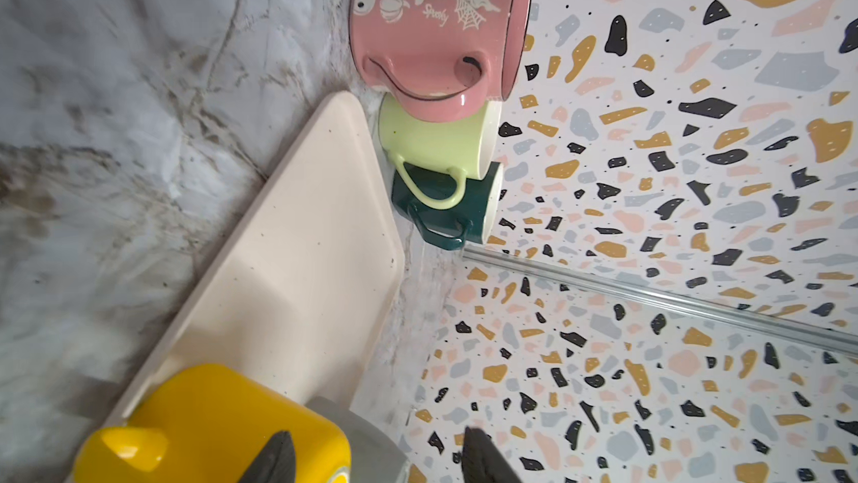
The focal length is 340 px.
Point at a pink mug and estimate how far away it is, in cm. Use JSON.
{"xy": [440, 10], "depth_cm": 22.3}
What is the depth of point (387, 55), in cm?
25.3
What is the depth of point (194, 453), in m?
0.150
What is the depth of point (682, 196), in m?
0.598
